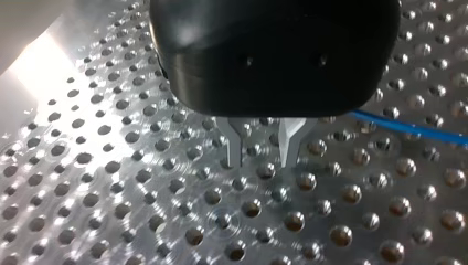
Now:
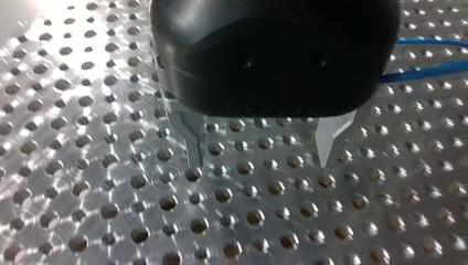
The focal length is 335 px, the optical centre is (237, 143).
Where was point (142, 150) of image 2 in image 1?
[188, 199]
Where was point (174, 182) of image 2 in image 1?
[234, 222]
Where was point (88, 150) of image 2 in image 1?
[131, 217]
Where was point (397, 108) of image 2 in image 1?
[446, 64]
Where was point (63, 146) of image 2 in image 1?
[103, 221]
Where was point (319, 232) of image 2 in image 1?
[421, 227]
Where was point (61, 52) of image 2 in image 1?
[74, 127]
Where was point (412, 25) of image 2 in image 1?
out of view
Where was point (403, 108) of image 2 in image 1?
[452, 62]
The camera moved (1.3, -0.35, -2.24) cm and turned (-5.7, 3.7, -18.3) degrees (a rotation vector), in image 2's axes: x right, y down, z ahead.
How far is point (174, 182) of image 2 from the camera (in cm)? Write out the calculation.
Match in image 1: (234, 222)
Lens distortion: small
Corrected for the turn = (234, 222) rotated by (5.7, -3.7, 18.3) degrees = (194, 180)
Disparity in x = 194 - 174 = 20 px
Pixels from centre = 194 - 237 = -43 px
Depth = (focal length * move right - pixels from centre * move ahead) / disparity = (335 * 1.3 - (-43) * (-2.24)) / 20 = (435.5 - 96.32) / 20 = 339.18 / 20 = 17.0 cm
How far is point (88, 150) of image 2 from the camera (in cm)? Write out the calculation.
Match in image 1: (131, 217)
Lens distortion: small
Corrected for the turn = (131, 217) rotated by (5.7, -3.7, 18.3) degrees = (95, 144)
Disparity in x = 95 - 88 = 7 px, too small to triangulate
Estimated depth ~ 18.4 cm
